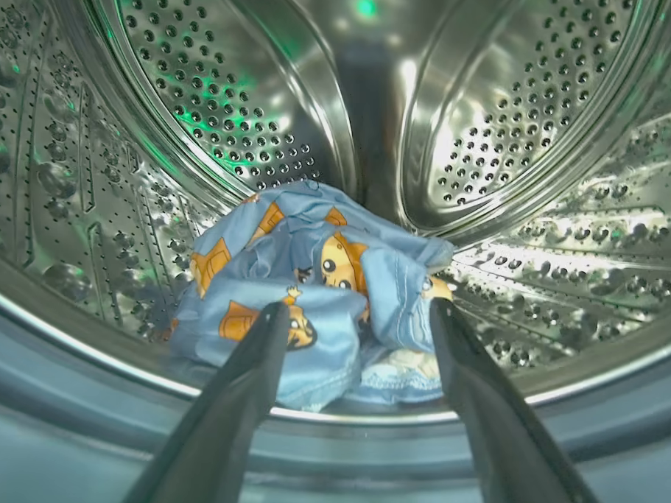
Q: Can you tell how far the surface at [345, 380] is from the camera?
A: Approx. 16.6 cm
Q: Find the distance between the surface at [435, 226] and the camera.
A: Approx. 39.9 cm
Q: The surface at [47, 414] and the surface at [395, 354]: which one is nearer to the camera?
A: The surface at [47, 414]
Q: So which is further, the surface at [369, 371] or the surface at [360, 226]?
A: The surface at [360, 226]
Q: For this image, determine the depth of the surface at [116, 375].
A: Approx. 15.1 cm
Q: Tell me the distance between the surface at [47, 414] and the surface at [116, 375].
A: Approx. 2.5 cm
